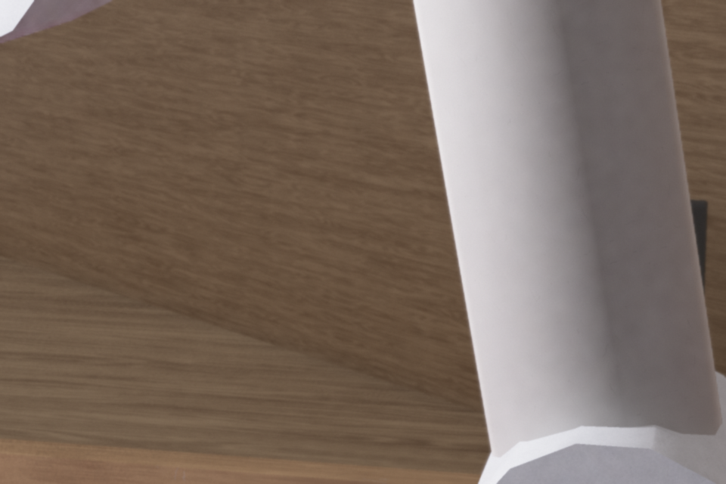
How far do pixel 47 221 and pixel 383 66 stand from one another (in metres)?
1.46

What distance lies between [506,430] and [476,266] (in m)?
0.06

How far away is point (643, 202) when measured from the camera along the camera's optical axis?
0.57 meters

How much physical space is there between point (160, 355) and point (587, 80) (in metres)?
3.69

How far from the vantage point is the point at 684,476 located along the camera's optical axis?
1.848ft

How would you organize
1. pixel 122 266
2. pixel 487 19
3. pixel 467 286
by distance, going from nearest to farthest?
pixel 487 19
pixel 467 286
pixel 122 266

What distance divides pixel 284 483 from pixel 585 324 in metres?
0.30

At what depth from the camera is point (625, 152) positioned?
1.867 ft

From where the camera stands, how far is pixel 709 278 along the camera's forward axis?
3.28m

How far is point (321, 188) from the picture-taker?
404.4cm

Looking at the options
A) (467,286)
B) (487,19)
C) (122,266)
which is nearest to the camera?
(487,19)

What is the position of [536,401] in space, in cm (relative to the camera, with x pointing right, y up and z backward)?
(5.6, -5.2, -58.9)

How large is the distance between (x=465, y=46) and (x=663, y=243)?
90 mm

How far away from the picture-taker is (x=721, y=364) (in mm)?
3290

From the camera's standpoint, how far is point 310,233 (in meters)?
4.10

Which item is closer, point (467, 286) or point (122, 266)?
point (467, 286)

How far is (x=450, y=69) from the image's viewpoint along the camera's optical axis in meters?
0.58

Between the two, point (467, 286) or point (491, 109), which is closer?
point (491, 109)

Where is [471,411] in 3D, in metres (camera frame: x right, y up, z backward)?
(0.227, -0.355, -3.786)

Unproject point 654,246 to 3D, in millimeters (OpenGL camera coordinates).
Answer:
(93, -2, -577)

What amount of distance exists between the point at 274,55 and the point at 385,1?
39.5 centimetres

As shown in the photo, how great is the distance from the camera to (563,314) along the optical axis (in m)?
0.58
